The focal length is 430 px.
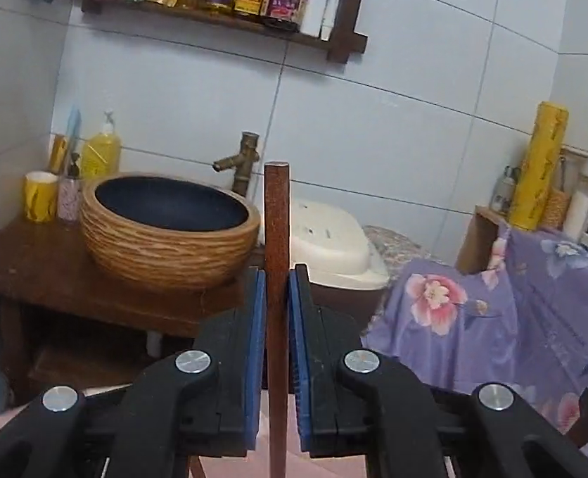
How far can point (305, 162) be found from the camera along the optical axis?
1.167m

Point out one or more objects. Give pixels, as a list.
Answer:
- dark wooden chopstick (277, 231)

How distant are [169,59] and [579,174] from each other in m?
1.160

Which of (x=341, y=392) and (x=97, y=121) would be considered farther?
(x=97, y=121)

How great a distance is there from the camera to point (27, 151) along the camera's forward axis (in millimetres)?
894

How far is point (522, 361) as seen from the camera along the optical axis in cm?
94.0

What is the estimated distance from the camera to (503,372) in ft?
3.071

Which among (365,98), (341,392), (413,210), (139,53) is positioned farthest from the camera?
(413,210)

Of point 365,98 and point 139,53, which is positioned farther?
point 365,98

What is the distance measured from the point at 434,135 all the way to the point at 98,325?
42.10 inches

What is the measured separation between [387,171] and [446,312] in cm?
51.9

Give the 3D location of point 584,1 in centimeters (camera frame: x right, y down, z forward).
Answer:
(96.4, -71.5, 100.4)

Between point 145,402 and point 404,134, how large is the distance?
120.6cm

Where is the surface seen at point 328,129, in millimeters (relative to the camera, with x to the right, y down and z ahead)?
(94, -295, 1141)

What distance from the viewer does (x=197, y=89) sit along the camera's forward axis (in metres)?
1.048

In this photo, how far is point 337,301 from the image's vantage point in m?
0.754

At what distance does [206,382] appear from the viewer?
80mm

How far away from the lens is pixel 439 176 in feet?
4.089
